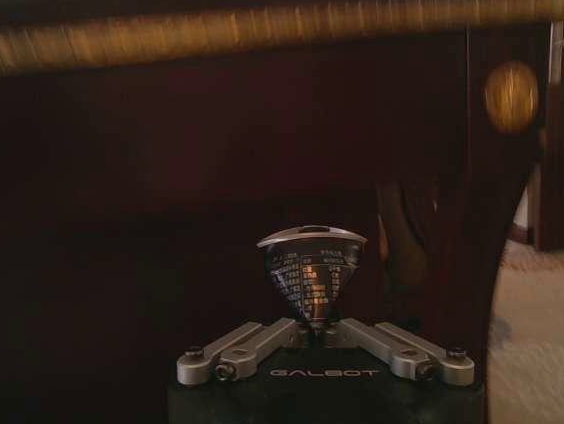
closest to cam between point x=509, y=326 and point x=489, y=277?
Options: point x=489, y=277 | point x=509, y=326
point x=489, y=277
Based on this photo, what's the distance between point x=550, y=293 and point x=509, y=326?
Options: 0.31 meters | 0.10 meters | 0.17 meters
0.31 meters
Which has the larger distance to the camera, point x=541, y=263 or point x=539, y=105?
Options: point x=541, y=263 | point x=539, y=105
point x=541, y=263
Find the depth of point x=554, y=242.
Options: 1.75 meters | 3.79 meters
1.75 meters
